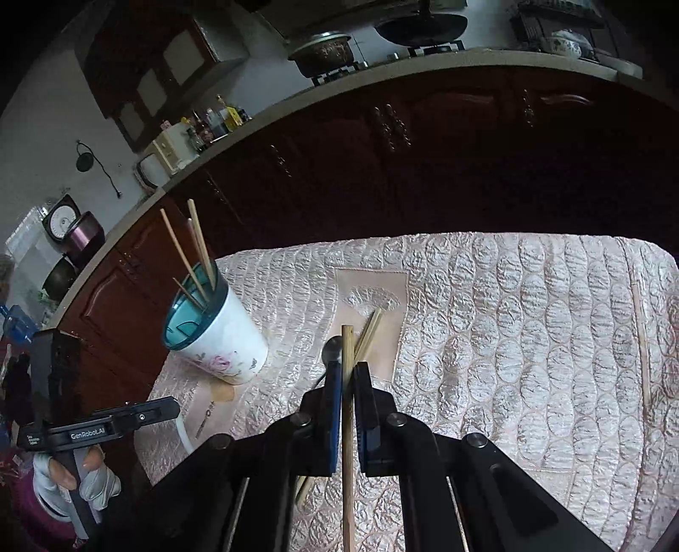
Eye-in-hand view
What's the camera depth reading for the dark cabinet doors @ column 425, row 170? I need it in m. Number only. 0.722
i need the depth for the spot at column 415, row 193
I need it in m. Number only. 0.800
Is distance camera to the spot at column 275, row 93 smaller than 0.79 m? True or false? false
Give me the direct distance from the dark cabinet doors @ column 425, row 170 to the spot at column 415, row 193. I need it in m. Number only. 0.096
how far the spot at column 275, row 93 from the spot at column 455, row 449
I need it in m. Number only. 1.589
In this picture, how far from the camera is the spot at column 455, row 449? I need it in m. Number only. 0.067
What's the camera depth reading for the spot at column 279, row 378? I need it in m. Number only. 0.310
Which one's nearer, the spot at column 335, row 215 or the spot at column 408, row 411? spot at column 408, row 411
